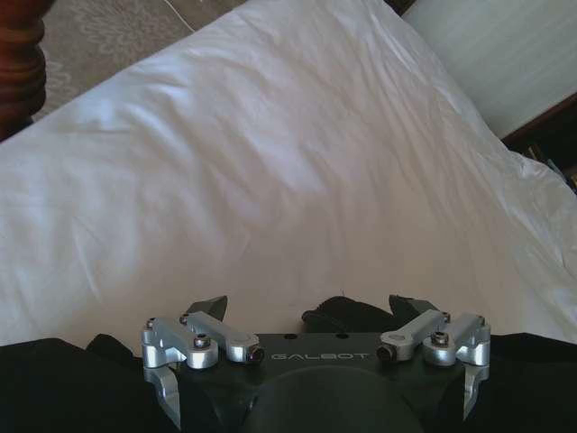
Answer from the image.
<question>Would you say the duvet seen at (x=288, y=180) lies more than 740 millimeters from where the camera is? True or false?</question>
<answer>false</answer>
<question>Point (x=72, y=273) or point (x=152, y=198): which one is nearer the camera?</question>
<answer>point (x=72, y=273)</answer>
<question>How far is point (x=266, y=36) from the duvet seen at (x=288, y=180)? [millimeters]</question>
<answer>252</answer>
<question>Report the depth value at point (x=510, y=101). [millimeters]</question>
<answer>3122</answer>
